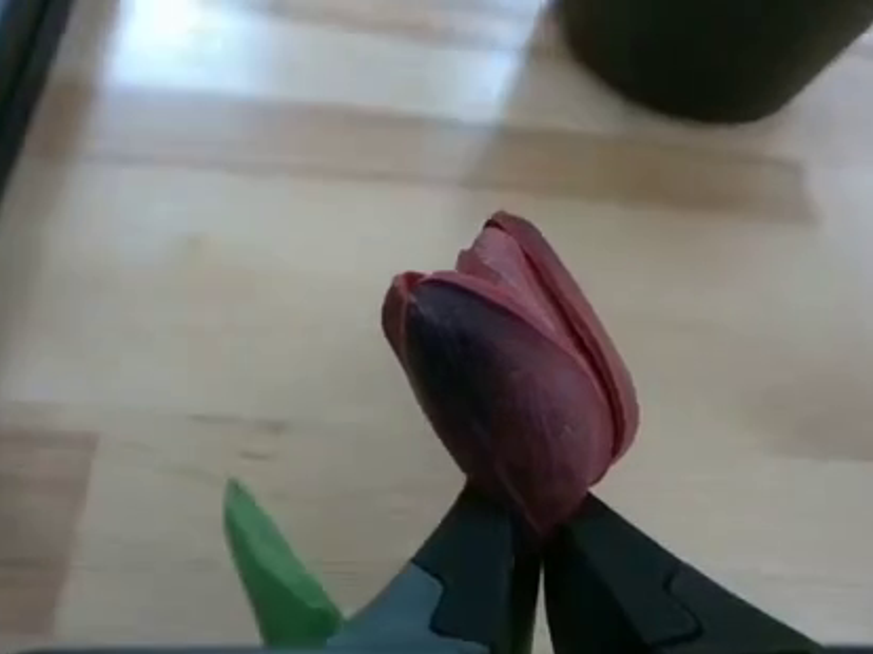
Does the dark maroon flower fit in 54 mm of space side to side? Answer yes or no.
yes
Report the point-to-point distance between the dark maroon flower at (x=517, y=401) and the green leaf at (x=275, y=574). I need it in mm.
73
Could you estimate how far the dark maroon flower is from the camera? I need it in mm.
86
